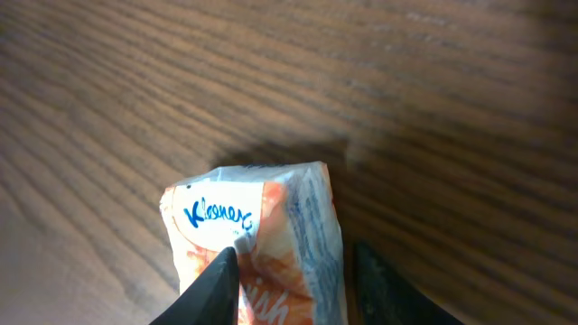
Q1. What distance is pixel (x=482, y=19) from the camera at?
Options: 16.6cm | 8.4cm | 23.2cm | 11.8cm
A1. 8.4cm

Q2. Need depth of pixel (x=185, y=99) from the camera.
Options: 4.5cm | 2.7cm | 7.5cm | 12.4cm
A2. 12.4cm

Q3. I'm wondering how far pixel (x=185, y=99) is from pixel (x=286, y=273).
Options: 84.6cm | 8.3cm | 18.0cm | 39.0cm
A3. 8.3cm

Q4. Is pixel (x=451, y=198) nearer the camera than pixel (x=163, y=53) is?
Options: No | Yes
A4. Yes

